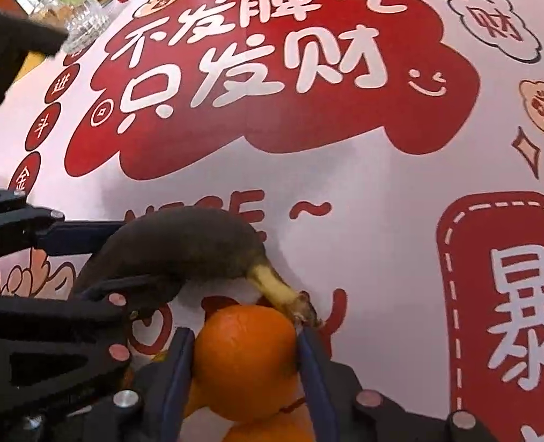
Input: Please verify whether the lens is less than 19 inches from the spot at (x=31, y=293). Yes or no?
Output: yes
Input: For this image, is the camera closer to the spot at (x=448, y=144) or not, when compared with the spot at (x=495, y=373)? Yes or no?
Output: no
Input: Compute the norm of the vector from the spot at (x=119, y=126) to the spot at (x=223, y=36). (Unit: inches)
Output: 4.5
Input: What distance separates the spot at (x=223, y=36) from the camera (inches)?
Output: 9.7
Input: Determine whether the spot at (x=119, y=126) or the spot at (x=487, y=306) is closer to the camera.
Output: spot at (x=487, y=306)
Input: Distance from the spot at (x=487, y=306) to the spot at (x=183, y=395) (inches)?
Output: 5.3
